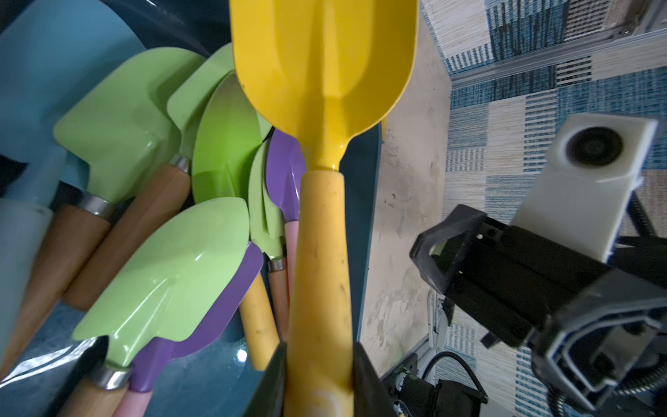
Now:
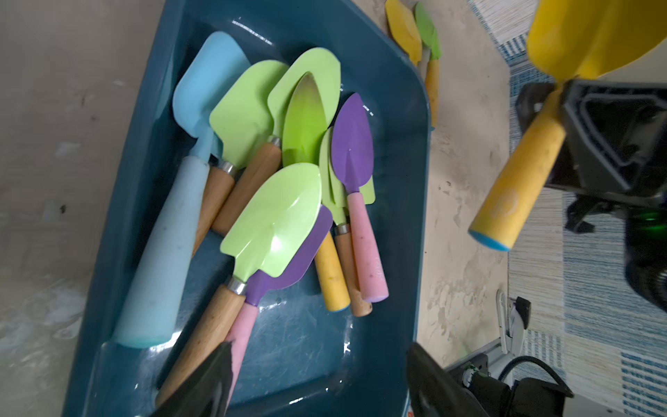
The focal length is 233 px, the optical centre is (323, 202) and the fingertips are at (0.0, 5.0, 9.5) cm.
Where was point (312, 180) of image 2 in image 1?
[235, 217]
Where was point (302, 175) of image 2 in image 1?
[218, 214]
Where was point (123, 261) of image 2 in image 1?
out of view
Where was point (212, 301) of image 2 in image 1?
[65, 408]
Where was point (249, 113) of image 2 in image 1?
[139, 119]
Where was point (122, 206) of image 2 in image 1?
out of view
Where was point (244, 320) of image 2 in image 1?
[126, 416]
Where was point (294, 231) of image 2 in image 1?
[210, 281]
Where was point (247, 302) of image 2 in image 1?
[132, 391]
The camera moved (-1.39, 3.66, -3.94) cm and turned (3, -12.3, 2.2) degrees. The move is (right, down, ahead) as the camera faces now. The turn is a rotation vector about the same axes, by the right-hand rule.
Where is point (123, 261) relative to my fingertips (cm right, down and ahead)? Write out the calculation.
Same point in image 1: out of view, so can't triangulate
Depth by eye ≈ 10.9 cm
Right of the camera ≈ -9.4 cm
Down from the camera ≈ 2.6 cm
From the fingertips = (right, down, depth) - fingertips = (-9.4, 2.6, 10.9) - (0.0, 5.0, 9.5) = (-9.4, -2.4, 1.4) cm
Between the fingers? no
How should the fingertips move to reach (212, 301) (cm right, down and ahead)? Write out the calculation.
Same point in image 1: (65, 408)
Lens distortion: small
Without the rotation = (65, 408) rotated by (-3, 12.3, -2.2) degrees = (155, 398)
Shift in y = 398 - 301 = 97 px
Pixels from centre = 398 - 202 = 196 px
Depth = (focal length × move down - pixels from centre × move ahead) / shift = (233 × 3.66 - 196 × (-3.94)) / 97 = (852.78 - (-772.24)) / 97 = 1625.02 / 97 = 16.8 cm
Right of the camera ≈ -7.9 cm
Down from the camera ≈ 6.7 cm
From the fingertips = (right, down, depth) - fingertips = (-7.9, 6.7, 16.8) - (0.0, 5.0, 9.5) = (-7.9, 1.7, 7.3) cm
Between the fingers? no
